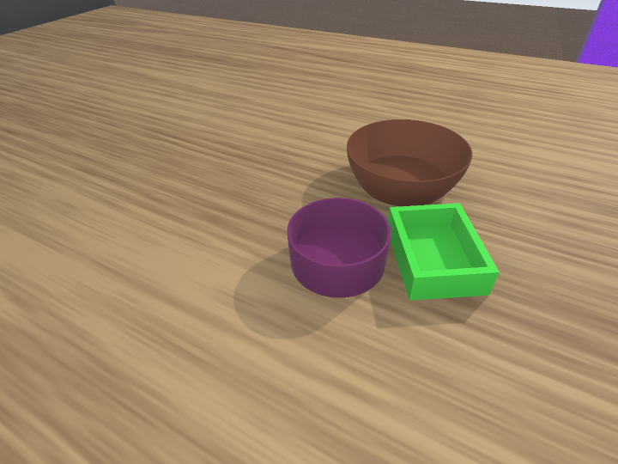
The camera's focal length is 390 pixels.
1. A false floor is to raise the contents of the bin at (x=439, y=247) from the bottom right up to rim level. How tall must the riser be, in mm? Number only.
17
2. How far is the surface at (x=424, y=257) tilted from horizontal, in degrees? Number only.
0
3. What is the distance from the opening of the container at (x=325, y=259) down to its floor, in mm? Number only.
25
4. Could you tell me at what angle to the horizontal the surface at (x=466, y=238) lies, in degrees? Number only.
89
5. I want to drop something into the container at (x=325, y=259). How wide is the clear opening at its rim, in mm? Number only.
66
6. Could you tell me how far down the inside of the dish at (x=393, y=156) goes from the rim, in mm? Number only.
32
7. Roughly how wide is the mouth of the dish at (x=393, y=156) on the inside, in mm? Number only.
102
